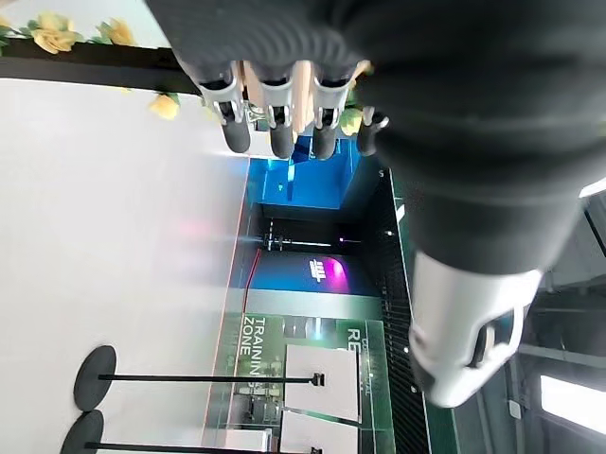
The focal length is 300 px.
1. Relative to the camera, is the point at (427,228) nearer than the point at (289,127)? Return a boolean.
true
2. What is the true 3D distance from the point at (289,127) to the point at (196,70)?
around 7.8 centimetres
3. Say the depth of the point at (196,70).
around 8.9 centimetres
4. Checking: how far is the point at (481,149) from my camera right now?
around 5.8 centimetres
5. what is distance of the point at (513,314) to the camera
around 11.3 centimetres
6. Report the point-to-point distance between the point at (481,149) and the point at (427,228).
around 2.6 centimetres
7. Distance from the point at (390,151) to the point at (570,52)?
around 3.4 centimetres
